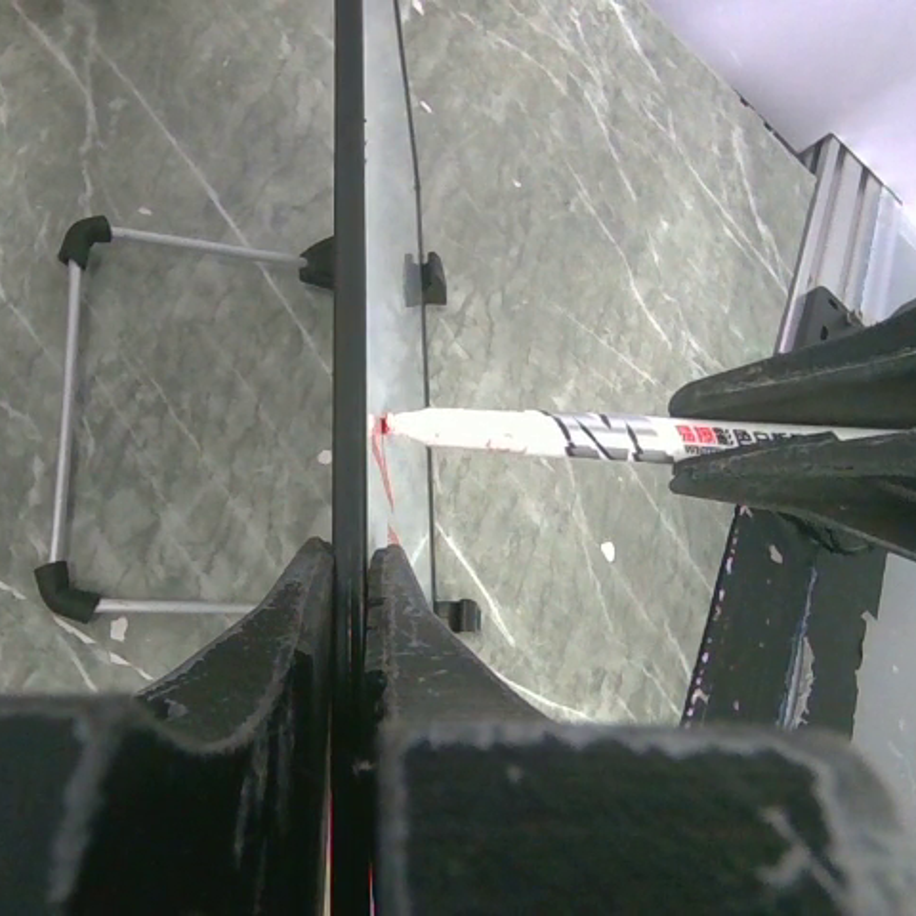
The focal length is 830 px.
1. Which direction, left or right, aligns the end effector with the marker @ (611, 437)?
right
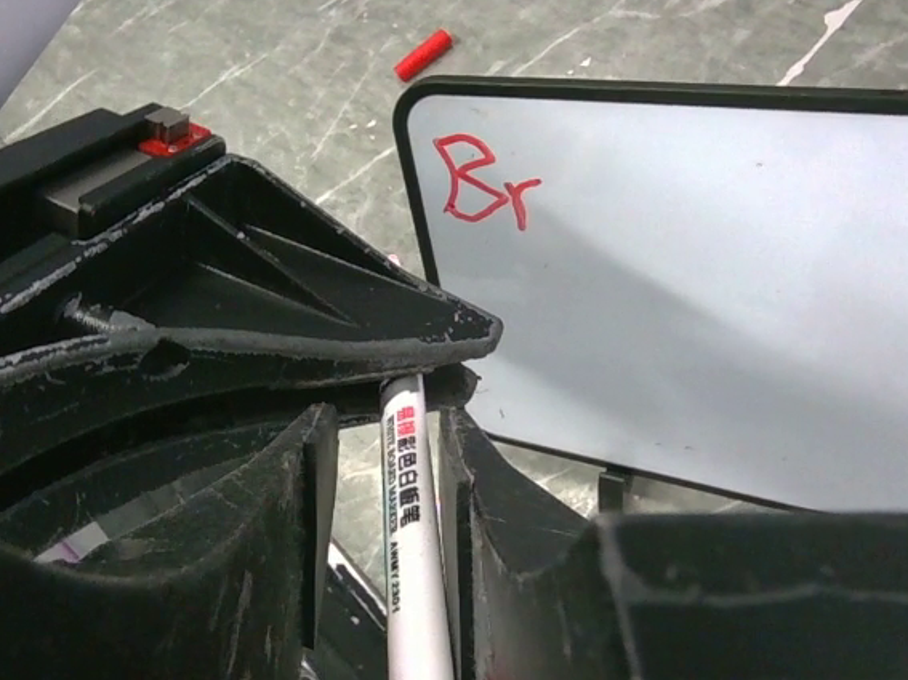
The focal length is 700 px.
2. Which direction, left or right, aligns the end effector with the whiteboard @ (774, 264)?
right
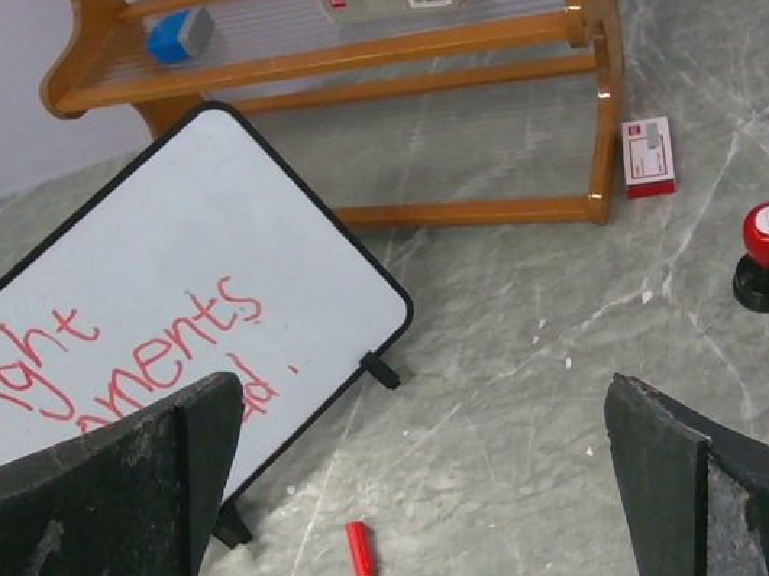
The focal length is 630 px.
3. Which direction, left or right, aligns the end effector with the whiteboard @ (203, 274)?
left
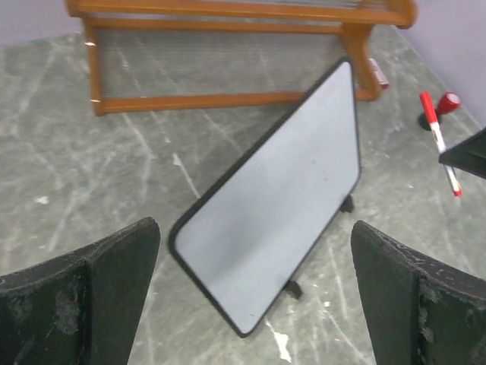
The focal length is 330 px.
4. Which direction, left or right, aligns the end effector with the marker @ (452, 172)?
right
